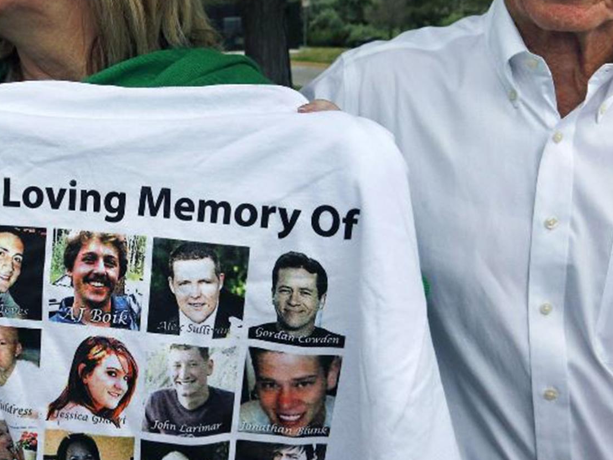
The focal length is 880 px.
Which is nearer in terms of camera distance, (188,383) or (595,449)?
(188,383)

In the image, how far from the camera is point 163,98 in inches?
56.9

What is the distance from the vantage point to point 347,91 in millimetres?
1862

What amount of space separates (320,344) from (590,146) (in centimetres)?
65

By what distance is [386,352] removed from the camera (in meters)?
1.37

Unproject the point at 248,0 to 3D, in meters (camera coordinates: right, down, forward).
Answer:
(-0.41, -1.59, 6.07)

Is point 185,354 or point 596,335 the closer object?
point 185,354

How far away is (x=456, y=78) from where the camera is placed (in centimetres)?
178

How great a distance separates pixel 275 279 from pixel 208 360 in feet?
0.58

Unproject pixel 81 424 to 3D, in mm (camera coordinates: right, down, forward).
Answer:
(-382, 332, 1470)

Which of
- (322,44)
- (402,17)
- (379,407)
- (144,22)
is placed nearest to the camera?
(379,407)

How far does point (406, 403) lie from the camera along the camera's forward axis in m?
1.35

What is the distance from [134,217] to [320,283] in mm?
323

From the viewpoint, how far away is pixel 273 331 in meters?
1.45

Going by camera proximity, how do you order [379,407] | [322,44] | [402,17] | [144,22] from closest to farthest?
[379,407] → [144,22] → [402,17] → [322,44]

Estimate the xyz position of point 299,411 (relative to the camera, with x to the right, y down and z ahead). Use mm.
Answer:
(-14, 302, 1477)

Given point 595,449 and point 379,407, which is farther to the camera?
point 595,449

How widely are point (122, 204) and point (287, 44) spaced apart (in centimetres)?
512

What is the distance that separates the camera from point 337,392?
1472 mm

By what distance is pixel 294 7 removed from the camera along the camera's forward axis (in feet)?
32.2

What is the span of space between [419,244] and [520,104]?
13.0 inches

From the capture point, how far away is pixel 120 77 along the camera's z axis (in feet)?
5.05

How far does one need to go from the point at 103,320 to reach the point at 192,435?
0.25 meters
